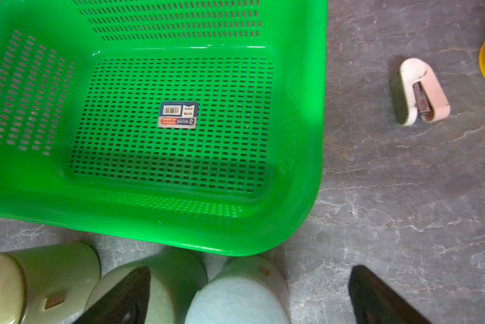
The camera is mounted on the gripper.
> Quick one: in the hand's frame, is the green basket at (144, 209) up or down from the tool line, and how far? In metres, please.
down by 0.036
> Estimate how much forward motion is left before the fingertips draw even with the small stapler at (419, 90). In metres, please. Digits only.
0.173
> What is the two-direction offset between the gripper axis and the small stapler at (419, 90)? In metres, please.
right by 0.185, up by 0.049
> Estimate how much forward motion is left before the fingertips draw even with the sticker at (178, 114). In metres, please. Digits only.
0.220
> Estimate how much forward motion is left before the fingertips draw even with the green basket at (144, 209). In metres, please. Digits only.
0.091
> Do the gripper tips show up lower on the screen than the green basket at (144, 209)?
yes
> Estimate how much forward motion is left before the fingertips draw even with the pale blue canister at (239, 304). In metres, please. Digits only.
0.029
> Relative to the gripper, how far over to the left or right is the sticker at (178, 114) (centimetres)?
left by 9.4
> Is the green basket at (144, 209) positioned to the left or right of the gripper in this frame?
left
